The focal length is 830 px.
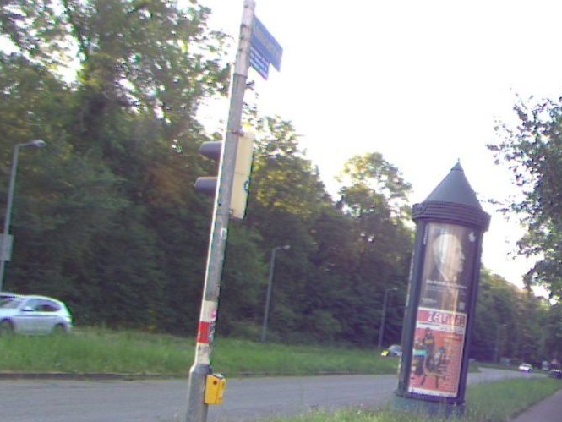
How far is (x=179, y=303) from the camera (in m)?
57.5

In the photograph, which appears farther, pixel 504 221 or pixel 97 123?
pixel 97 123

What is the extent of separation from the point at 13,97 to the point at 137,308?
51.4 feet

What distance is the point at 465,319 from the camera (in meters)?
16.8

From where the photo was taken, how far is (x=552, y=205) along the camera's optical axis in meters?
17.0

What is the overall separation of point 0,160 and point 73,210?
5206 millimetres

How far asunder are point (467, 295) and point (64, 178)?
28.1 meters

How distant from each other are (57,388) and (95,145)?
3120 cm

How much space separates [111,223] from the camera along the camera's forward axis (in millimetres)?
50492

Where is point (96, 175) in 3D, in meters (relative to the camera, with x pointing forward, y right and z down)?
(43.04, -8.40, -1.42)

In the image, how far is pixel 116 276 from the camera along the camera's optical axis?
1977 inches

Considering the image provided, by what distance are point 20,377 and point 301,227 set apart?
58734 millimetres

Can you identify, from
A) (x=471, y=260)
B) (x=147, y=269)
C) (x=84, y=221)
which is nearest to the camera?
(x=471, y=260)

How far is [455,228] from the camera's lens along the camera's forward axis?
16.9 meters

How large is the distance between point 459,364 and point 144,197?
4147cm

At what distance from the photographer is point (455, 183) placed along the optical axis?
57.0 ft

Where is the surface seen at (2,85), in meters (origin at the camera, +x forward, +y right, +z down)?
(40.00, -11.40, -4.85)

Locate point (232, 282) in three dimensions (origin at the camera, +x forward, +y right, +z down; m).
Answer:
(59.41, -3.13, 4.77)

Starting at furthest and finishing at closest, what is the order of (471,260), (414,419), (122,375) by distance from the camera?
(122,375) → (471,260) → (414,419)

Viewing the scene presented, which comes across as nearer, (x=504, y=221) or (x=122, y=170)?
(x=504, y=221)

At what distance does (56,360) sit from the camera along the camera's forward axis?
19442mm

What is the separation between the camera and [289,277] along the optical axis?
265 feet

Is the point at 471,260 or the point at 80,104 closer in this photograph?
the point at 471,260
